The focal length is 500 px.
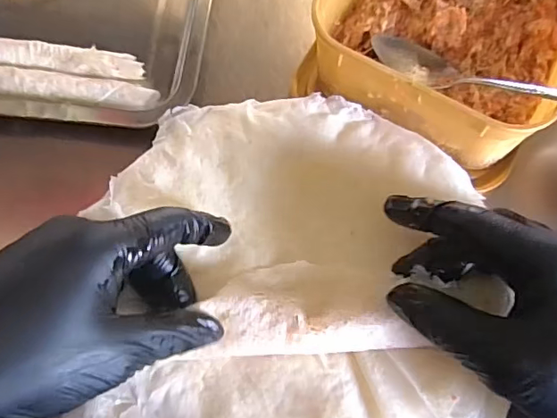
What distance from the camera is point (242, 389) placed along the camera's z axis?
10.62 inches

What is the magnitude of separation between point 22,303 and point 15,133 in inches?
7.56

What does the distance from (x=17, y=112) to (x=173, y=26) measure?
12.9cm

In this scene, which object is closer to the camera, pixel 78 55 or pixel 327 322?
pixel 327 322

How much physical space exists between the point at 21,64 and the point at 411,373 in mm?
324

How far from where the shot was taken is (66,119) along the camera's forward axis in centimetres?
35.6

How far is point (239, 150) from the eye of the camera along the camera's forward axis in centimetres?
31.5

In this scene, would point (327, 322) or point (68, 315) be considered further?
point (327, 322)

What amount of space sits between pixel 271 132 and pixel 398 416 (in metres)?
0.179

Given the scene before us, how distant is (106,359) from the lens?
0.207 meters

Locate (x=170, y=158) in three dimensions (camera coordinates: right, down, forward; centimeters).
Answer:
(-6.7, -3.1, 31.6)

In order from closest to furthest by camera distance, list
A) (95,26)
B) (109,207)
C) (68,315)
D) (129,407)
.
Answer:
(68,315) < (129,407) < (109,207) < (95,26)

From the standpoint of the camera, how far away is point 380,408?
26.3 cm

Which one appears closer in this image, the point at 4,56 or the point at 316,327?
the point at 316,327

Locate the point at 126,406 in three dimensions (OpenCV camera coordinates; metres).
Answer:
(-0.080, 0.104, 0.267)

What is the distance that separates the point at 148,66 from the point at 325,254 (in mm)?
195

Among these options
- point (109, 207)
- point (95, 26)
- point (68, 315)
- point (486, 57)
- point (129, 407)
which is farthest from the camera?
point (95, 26)

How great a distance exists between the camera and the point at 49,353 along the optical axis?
0.197 meters

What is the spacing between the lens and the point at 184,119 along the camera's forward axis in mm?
332

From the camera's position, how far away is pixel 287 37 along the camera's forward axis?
0.385 m

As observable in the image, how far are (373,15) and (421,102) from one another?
88 mm

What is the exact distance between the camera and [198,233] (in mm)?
262

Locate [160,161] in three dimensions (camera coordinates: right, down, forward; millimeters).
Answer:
(-74, -30, 317)
